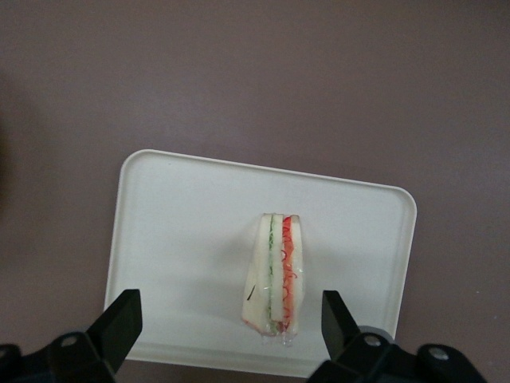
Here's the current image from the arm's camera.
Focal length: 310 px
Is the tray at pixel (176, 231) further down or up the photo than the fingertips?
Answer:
up
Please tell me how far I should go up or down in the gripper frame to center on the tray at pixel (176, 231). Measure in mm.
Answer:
down 31 mm
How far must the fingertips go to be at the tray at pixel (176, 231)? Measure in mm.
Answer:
244 mm
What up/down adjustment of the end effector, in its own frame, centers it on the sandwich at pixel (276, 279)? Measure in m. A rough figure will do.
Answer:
down 0.08 m
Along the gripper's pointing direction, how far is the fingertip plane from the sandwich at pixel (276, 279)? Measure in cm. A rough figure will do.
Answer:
18 cm
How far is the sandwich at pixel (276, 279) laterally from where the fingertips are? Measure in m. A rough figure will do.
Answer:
right 0.04 m
